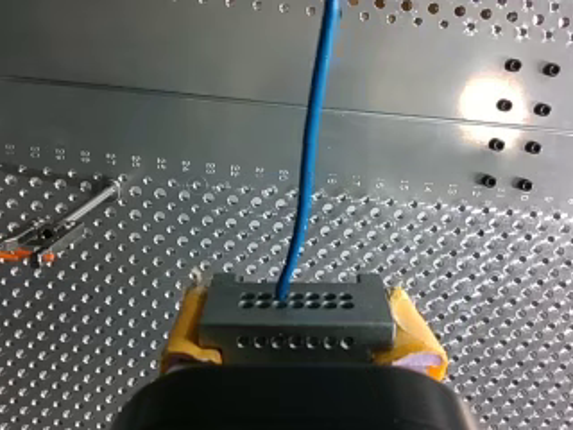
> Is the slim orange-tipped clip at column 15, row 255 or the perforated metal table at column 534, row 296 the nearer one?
the slim orange-tipped clip
